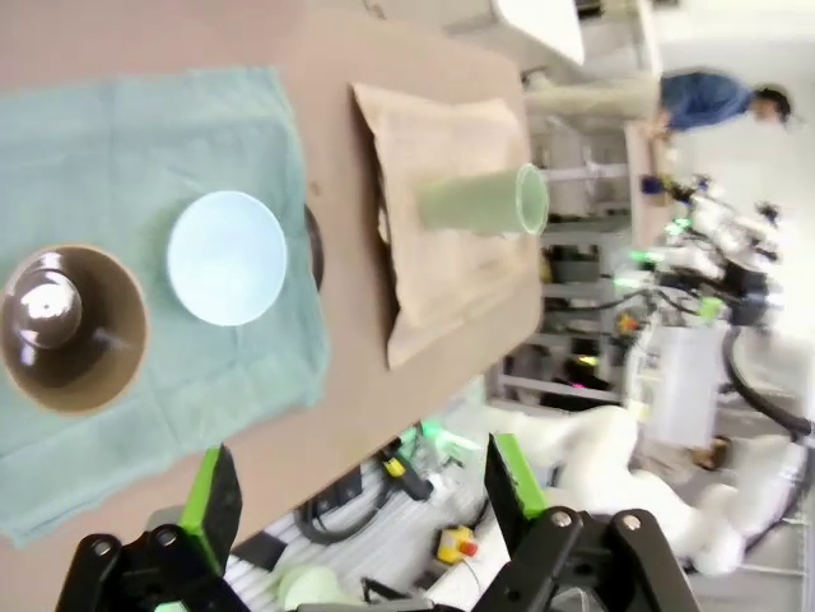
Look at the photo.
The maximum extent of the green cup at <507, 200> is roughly 17.8 cm.
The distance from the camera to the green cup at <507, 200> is 53.0 cm.
